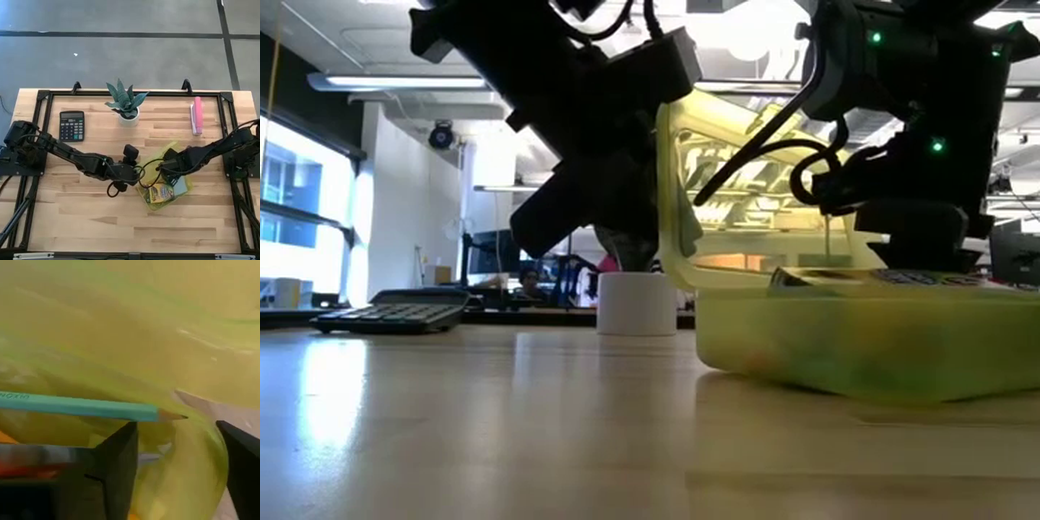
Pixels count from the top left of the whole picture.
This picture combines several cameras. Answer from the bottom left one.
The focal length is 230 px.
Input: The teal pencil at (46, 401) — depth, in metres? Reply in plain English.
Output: About 0.105m.
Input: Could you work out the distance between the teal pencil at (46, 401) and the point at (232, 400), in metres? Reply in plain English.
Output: That's roughly 0.092m.
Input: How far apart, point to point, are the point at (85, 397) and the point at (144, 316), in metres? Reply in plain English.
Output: Roughly 0.049m.
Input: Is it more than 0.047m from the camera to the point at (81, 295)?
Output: yes
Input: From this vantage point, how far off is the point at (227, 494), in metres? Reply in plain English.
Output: About 0.129m.
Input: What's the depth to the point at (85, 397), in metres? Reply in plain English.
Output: Roughly 0.118m.
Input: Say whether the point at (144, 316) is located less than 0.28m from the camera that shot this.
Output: yes
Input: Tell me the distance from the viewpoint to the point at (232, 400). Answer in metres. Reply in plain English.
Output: I'd estimate 0.120m.
